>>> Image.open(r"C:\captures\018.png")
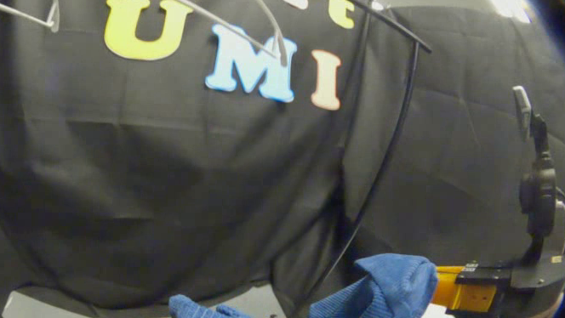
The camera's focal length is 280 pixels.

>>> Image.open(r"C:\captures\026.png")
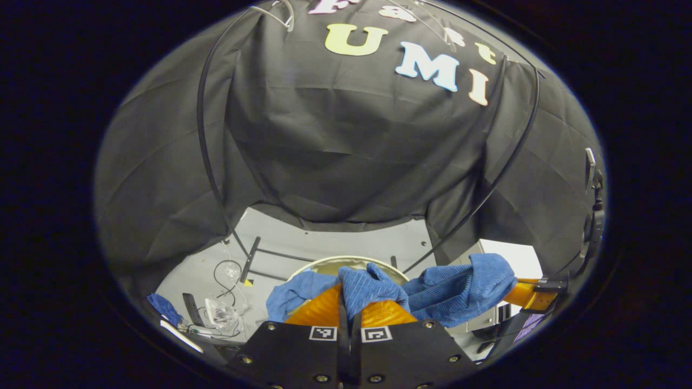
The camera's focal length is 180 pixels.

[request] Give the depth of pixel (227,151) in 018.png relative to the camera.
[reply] 105.1cm.
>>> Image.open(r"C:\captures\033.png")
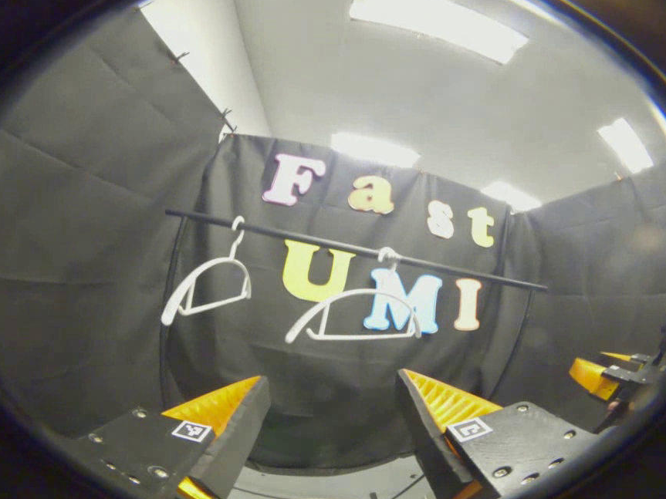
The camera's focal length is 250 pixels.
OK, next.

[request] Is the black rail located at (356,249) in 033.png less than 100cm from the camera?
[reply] Yes.
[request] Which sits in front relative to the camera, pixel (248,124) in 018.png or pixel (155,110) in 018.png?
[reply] Pixel (155,110) in 018.png.
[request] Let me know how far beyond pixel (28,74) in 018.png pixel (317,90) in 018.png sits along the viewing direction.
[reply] 71.6cm.
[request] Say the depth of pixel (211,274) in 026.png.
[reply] 78.6cm.
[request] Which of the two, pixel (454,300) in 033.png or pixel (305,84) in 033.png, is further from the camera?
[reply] Pixel (305,84) in 033.png.
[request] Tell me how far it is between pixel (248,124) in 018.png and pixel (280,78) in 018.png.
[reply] 27.6cm.
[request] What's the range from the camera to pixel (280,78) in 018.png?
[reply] 112.9cm.
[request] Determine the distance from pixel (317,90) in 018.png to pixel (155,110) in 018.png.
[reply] 75.2cm.
